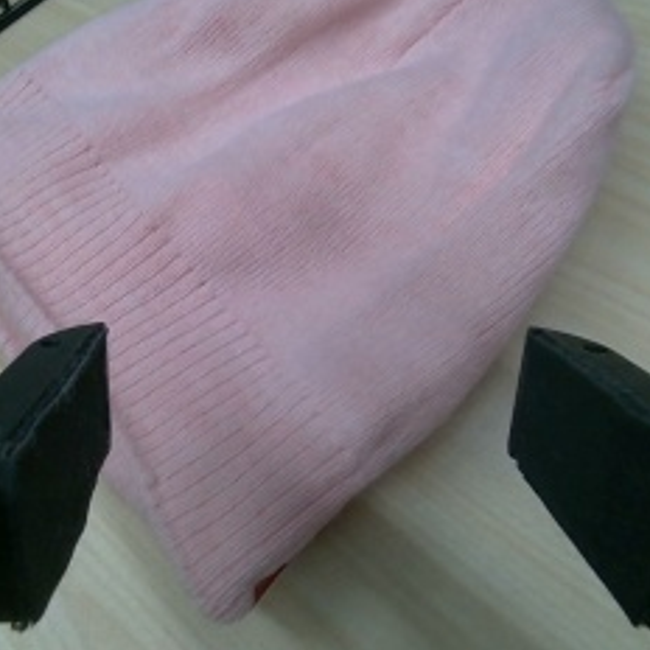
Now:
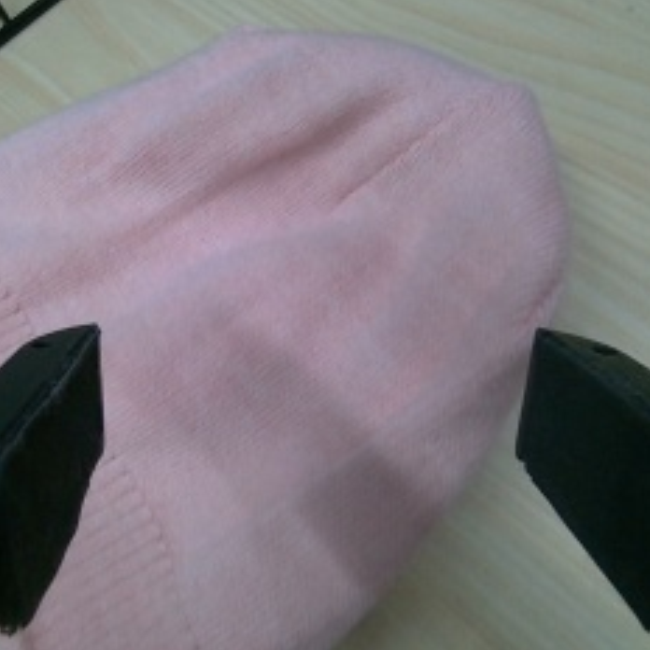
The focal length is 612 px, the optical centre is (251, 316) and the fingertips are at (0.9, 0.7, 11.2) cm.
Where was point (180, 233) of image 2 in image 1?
[250, 96]
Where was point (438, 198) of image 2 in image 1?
[493, 39]
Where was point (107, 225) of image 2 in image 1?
[182, 87]
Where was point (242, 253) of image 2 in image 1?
[308, 104]
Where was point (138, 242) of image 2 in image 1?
[210, 104]
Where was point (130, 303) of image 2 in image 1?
[204, 156]
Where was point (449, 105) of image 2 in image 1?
out of view
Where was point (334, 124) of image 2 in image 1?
out of view
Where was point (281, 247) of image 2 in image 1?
[346, 96]
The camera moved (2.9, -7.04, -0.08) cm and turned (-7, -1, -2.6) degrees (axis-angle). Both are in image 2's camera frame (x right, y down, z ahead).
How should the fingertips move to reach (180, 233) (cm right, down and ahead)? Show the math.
Match in image 1: (250, 96)
Lens distortion: small
Corrected for the turn = (250, 96) rotated by (7, 1, 2.6) degrees = (273, 8)
Disparity in y = 8 - 233 = -225 px
Pixels from centre = 8 - 316 = -308 px
Depth = (focal length * move down - pixels from centre * move ahead) / disparity = (612 * (-7.04) - (-308) * (-0.08)) / (-225) = (-4308.48 - 24.64) / (-225) = -4333.12 / (-225) = 19.3 cm
Right of the camera = (x - centre x) * depth / focal length = (180 - 251) * 19.3 / 612 = -2.2 cm
Down from the camera = (y - centre y) * depth / focal length = (233 - 316) * 19.3 / 612 = -2.6 cm
Offset = (right, down, depth) - fingertips = (-2.2, -2.6, 19.3) - (0.9, 0.7, 11.2) = (-3.1, -3.3, 8.1) cm
Between the fingers? no
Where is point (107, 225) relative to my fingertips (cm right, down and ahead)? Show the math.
Match in image 1: (182, 87)
Lens distortion: small
Corrected for the turn = (182, 87) rotated by (7, 1, 2.6) degrees = (202, -5)
Disparity in y = -5 - 225 = -230 px
Pixels from centre = -5 - 316 = -321 px
Depth = (focal length * move down - pixels from centre * move ahead) / disparity = (612 * (-7.04) - (-321) * (-0.08)) / (-230) = (-4308.48 - 25.68) / (-230) = -4334.16 / (-230) = 18.8 cm
Right of the camera = (x - centre x) * depth / focal length = (107 - 251) * 18.8 / 612 = -4.4 cm
Down from the camera = (y - centre y) * depth / focal length = (225 - 316) * 18.8 / 612 = -2.8 cm
Offset = (right, down, depth) - fingertips = (-4.4, -2.8, 18.8) - (0.9, 0.7, 11.2) = (-5.3, -3.5, 7.6) cm
Between the fingers? no
